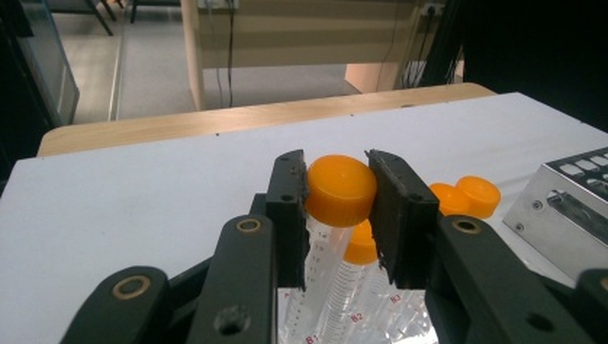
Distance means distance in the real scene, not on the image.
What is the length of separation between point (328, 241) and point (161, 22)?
3898 mm

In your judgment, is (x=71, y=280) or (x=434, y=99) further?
(x=434, y=99)

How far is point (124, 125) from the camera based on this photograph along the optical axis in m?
0.421

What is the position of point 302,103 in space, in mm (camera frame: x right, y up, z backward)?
(-2, 114, -526)

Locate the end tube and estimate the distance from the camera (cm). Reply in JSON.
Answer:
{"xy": [340, 192], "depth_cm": 9.7}

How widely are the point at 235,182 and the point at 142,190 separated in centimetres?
8.7

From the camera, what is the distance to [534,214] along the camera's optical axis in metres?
0.286

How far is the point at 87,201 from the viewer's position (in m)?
0.280

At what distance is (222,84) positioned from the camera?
173.4cm

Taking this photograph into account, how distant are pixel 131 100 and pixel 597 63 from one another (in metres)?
2.140

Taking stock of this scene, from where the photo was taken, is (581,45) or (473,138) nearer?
(473,138)

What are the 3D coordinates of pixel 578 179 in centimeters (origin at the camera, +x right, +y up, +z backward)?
(22.7, -0.6, -25.8)

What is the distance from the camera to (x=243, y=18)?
1393 mm

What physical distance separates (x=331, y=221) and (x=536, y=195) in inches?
10.74

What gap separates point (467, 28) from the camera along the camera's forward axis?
1422 millimetres

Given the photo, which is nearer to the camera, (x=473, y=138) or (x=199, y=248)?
(x=199, y=248)

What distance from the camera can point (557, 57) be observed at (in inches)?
42.37

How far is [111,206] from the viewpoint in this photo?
27.8cm
